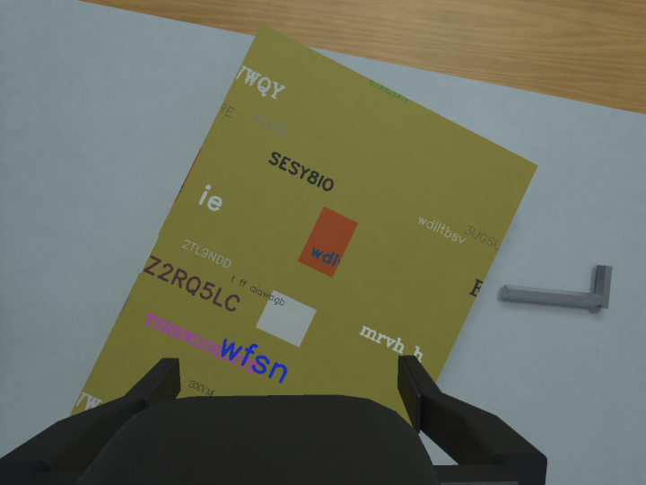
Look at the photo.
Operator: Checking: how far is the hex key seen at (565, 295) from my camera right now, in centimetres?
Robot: 23cm
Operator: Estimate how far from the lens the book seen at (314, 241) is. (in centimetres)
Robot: 20cm
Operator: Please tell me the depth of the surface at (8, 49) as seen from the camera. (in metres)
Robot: 0.22m
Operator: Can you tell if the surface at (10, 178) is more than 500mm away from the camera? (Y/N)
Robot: N
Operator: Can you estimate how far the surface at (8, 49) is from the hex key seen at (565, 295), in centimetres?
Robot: 35cm
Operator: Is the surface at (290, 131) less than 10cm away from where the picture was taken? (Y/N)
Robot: N
